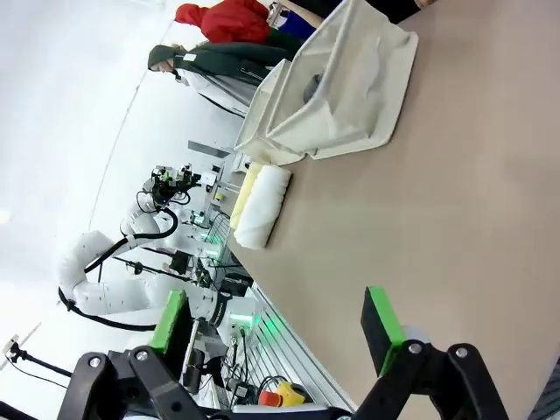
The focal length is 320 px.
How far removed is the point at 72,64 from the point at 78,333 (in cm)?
399.3

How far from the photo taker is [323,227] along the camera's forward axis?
541 millimetres

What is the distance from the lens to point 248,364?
3.336 ft

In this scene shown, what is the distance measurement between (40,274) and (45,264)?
0.612ft

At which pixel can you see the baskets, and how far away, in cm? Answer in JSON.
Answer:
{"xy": [350, 87], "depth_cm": 40.5}

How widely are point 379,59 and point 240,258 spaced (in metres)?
0.713

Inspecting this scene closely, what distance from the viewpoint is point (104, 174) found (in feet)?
13.290

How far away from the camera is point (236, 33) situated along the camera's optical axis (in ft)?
6.593

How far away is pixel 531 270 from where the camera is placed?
0.614ft

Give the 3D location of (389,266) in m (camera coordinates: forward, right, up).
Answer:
(0.353, 0.128, -0.058)

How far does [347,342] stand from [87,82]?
5.111 m

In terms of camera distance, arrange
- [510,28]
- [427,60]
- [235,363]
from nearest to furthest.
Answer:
[510,28] < [427,60] < [235,363]

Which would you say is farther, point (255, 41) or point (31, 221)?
point (31, 221)

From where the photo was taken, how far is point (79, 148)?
389.8 cm

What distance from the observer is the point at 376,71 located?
0.421 m

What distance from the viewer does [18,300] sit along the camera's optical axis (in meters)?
3.372

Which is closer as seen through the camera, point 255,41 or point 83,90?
point 255,41

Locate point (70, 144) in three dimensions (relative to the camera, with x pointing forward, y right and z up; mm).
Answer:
(3845, -3085, 1051)
